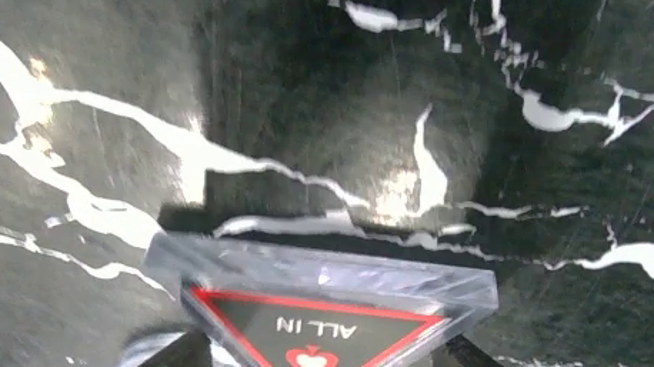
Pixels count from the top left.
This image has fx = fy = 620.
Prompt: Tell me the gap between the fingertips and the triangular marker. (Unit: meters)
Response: 0.011 metres from the fingertips.

